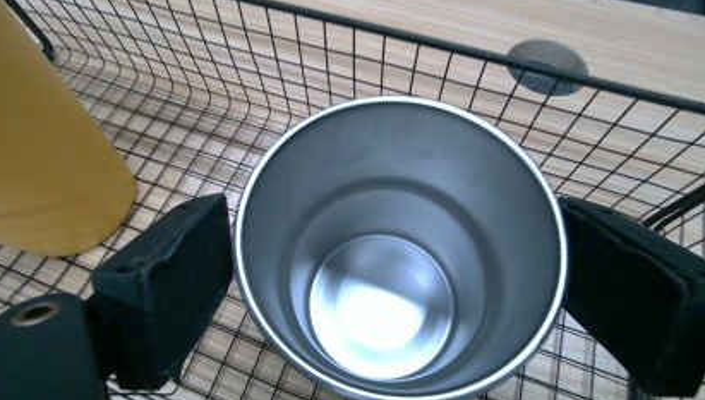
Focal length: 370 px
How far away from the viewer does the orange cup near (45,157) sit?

13.3cm

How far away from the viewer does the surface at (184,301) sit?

6.9cm

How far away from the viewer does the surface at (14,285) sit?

17.4cm

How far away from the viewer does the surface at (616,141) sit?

20.4cm

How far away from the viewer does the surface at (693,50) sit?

23.5cm

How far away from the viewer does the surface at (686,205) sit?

15.3cm

